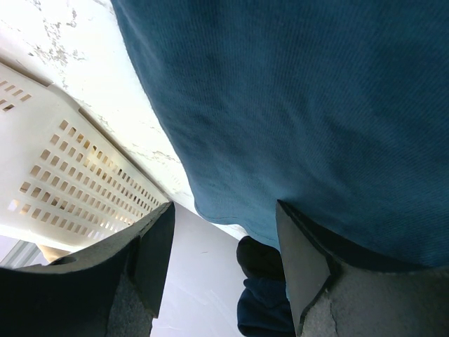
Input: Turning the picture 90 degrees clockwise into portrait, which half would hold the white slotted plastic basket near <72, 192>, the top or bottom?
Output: Top.
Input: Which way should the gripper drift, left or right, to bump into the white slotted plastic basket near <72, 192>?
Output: Left.
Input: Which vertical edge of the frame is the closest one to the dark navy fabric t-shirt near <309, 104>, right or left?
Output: Right.
